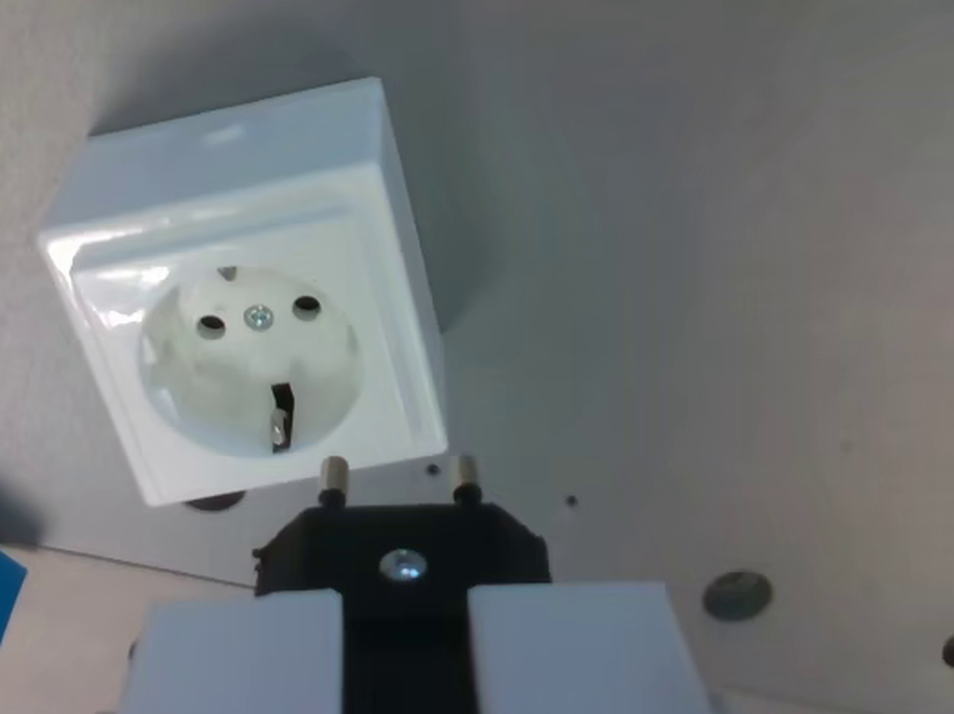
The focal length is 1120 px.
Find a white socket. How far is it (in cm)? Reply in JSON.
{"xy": [235, 257], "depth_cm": 18.9}
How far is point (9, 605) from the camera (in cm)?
26.6
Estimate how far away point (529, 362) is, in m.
0.255
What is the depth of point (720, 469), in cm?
27.0
